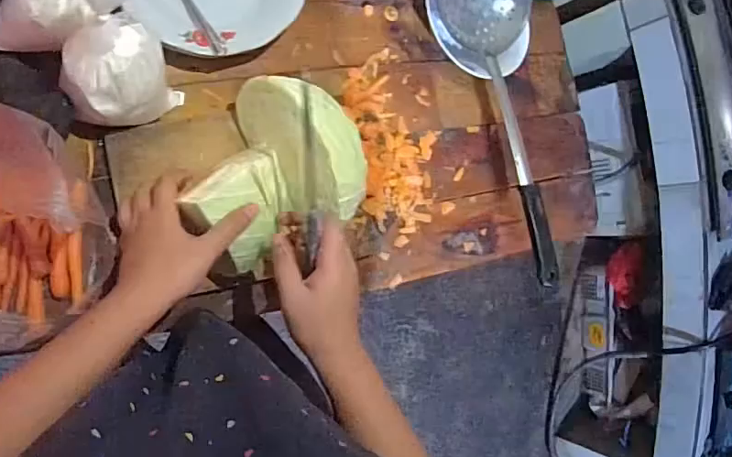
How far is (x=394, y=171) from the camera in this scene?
2.142ft

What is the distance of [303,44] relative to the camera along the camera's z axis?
0.62 m

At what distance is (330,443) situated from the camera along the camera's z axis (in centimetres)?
31.6

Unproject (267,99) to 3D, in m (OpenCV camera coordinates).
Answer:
(-0.091, -0.122, 0.518)

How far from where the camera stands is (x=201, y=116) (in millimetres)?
568

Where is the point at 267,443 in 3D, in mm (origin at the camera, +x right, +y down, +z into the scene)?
(-52, 126, 309)

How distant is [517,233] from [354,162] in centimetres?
31.1

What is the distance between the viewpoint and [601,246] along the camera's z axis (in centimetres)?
174.1

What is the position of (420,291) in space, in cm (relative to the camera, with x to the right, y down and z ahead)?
(15.3, 16.8, 153.0)

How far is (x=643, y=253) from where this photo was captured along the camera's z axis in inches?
64.40

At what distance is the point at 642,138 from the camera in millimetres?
1539

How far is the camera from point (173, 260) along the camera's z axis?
43.0 cm

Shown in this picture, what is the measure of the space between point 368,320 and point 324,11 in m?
0.97

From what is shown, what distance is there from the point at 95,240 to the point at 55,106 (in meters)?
0.14

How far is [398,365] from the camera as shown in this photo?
1520 millimetres
